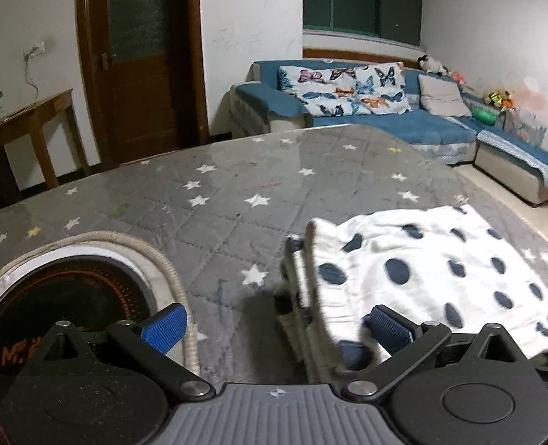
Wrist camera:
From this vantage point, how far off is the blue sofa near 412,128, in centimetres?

172.4 cm.

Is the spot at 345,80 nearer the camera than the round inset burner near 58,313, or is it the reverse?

That's the round inset burner near 58,313.

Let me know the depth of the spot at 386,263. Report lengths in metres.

0.181 m, roughly.

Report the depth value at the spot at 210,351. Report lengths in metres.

Looks like 0.180 m.

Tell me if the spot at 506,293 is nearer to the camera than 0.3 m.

Yes

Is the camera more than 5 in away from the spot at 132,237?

Yes

